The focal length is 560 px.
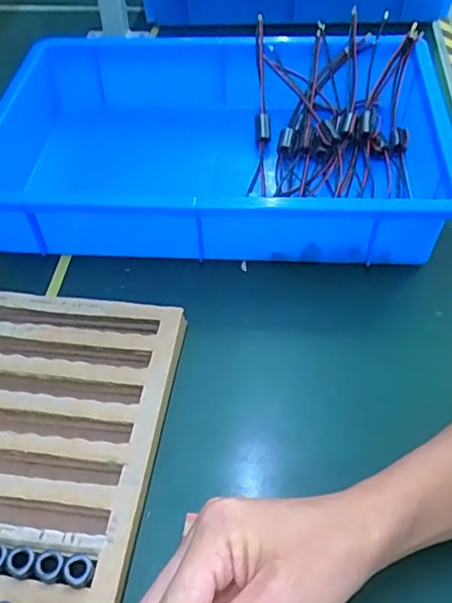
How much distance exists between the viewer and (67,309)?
44.8 cm

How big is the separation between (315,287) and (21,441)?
0.892 ft

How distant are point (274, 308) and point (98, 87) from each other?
1.101 ft

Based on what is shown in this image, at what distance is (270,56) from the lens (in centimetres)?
57.8

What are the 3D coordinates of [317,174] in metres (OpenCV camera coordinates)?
(0.090, -0.124, 0.560)

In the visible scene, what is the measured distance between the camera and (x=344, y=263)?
0.496 m

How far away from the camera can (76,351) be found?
0.433m

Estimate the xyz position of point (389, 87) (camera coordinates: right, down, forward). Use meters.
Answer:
(0.168, -0.219, 0.595)

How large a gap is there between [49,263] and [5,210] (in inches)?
2.71

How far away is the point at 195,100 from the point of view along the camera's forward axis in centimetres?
62.9

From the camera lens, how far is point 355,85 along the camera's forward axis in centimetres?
58.3

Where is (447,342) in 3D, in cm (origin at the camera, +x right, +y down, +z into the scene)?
(18.2, 3.4, 46.1)

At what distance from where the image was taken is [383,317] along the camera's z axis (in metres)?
0.477

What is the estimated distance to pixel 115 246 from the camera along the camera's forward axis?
501 mm

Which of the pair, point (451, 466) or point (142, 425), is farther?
point (142, 425)

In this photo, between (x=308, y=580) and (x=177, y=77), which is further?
(x=177, y=77)

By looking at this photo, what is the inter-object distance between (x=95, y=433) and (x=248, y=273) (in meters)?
0.196

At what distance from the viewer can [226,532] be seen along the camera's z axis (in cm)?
26.0

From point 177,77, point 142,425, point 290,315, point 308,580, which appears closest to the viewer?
point 308,580

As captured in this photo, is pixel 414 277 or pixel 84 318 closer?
pixel 84 318

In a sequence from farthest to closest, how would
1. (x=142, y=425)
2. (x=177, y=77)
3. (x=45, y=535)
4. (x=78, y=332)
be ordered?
1. (x=177, y=77)
2. (x=78, y=332)
3. (x=142, y=425)
4. (x=45, y=535)

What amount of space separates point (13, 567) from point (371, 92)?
53.7 centimetres

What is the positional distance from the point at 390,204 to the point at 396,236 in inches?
1.45
